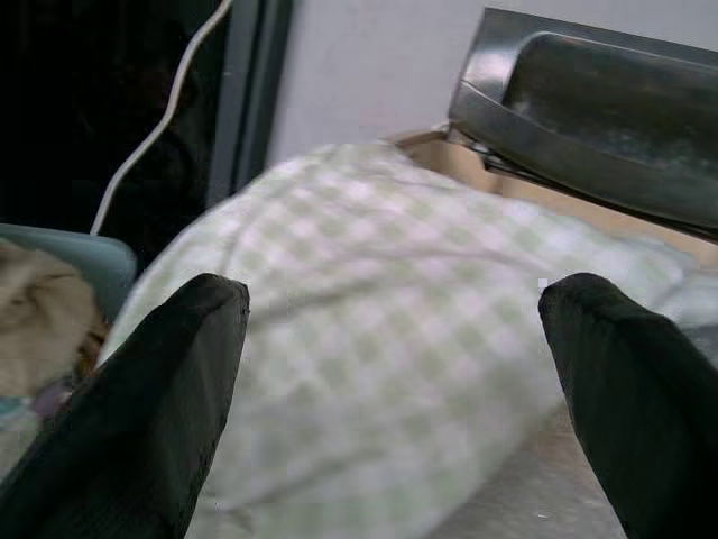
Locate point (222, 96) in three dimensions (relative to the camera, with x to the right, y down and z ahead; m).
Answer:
(-0.244, -0.299, 0.830)

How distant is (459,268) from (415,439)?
0.314ft

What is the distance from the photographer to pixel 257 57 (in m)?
0.80

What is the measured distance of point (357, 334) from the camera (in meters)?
0.26

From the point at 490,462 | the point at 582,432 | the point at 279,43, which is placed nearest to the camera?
the point at 582,432

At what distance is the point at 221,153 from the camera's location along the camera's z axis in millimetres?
863

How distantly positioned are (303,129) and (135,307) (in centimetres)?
60.6

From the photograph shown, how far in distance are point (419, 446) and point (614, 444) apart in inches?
7.36

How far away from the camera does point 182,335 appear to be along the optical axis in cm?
7.0

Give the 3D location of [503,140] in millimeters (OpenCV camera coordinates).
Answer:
(183, -151, 576)

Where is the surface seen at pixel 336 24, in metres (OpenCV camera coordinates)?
(-0.037, -0.406, 0.786)

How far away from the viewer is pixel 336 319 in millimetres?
264

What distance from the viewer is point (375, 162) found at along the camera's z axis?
336 mm

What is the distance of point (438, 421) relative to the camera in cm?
24.4

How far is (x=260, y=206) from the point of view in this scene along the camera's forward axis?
0.30 m

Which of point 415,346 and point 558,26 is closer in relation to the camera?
point 415,346

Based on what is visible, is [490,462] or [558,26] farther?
[558,26]

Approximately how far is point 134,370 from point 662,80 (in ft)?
2.05

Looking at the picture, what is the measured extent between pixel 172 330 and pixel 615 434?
7.3cm

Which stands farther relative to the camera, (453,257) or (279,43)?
(279,43)

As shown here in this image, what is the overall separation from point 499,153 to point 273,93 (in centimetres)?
46.2

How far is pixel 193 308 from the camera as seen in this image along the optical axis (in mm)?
78

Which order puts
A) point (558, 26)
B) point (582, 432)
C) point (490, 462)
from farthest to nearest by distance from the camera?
1. point (558, 26)
2. point (490, 462)
3. point (582, 432)
